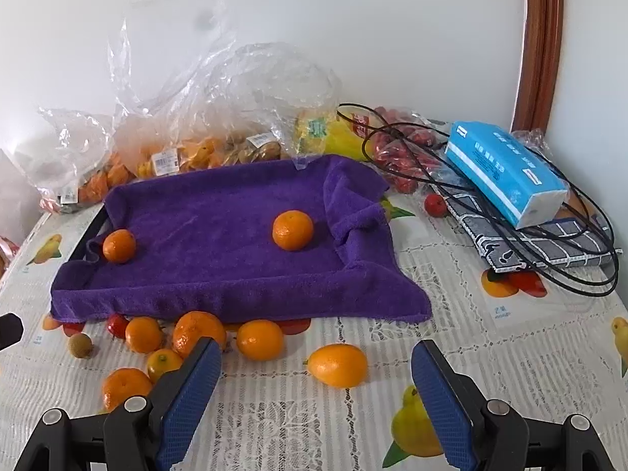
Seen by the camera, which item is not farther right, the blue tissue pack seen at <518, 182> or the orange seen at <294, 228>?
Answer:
the orange
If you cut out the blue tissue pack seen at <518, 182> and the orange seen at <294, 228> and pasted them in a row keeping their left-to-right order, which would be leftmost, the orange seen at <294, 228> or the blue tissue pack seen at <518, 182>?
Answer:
the orange
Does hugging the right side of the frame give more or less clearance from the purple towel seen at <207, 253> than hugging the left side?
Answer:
more
